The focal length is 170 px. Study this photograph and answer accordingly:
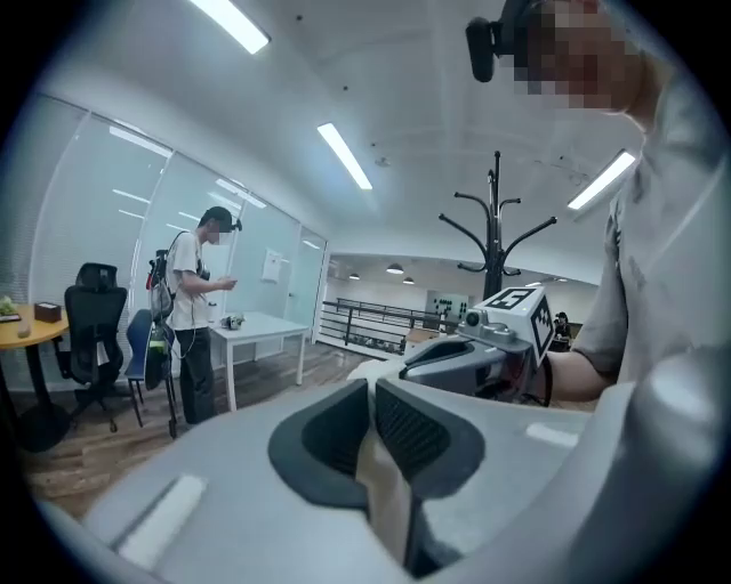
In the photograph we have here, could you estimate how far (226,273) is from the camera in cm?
174.8

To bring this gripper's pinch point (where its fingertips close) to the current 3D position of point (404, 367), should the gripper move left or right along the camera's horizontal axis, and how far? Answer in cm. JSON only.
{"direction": "right", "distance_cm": 2.5}

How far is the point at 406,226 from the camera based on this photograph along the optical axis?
10.517ft

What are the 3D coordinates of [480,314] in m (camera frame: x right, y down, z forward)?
(0.135, 0.023, 0.184)

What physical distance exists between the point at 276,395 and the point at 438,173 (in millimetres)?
3978

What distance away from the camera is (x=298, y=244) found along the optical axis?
2823 millimetres

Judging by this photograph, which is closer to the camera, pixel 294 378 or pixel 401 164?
pixel 294 378

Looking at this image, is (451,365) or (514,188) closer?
(451,365)

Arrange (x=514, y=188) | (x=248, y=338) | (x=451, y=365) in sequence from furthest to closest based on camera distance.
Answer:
1. (x=514, y=188)
2. (x=248, y=338)
3. (x=451, y=365)

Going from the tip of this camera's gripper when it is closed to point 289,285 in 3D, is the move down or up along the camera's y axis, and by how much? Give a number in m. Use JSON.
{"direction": "up", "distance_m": 0.208}

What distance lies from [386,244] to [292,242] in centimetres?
173.5

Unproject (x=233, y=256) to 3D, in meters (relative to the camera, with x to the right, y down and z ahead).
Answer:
(-1.661, -0.483, 1.799)

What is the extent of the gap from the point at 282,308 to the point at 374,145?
10.042 ft

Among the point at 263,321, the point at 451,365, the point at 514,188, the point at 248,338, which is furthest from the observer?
the point at 514,188

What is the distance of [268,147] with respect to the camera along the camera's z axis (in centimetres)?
178.5

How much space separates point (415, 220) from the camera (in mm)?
3159

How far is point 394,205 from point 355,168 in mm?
1657

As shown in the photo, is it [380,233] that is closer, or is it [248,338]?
[248,338]

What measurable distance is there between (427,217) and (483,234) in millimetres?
1106

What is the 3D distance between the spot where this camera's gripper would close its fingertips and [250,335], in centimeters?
151.2

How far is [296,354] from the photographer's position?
2.790m

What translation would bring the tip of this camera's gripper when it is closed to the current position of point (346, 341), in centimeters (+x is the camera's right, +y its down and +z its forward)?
(-44.2, 94.4, 344.3)

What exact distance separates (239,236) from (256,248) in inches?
11.67

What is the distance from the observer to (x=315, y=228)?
3.127 metres

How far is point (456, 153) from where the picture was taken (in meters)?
2.026

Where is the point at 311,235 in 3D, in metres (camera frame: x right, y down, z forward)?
(-1.070, -1.136, 3.107)

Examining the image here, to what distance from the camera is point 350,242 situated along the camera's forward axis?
11.691ft
